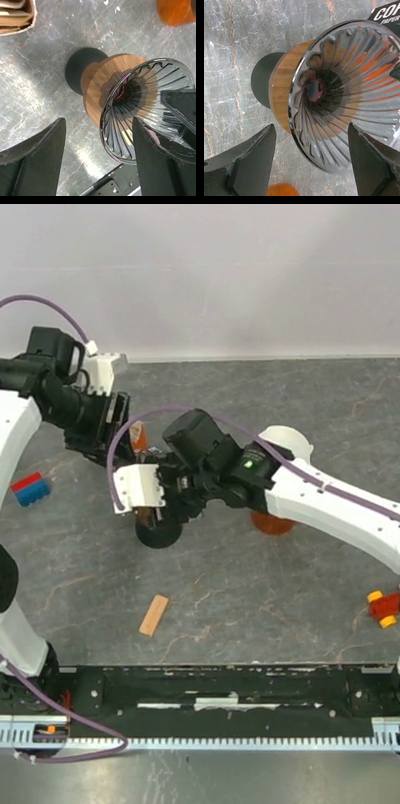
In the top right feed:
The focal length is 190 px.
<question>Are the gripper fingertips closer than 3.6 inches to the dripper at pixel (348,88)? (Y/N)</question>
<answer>Y</answer>
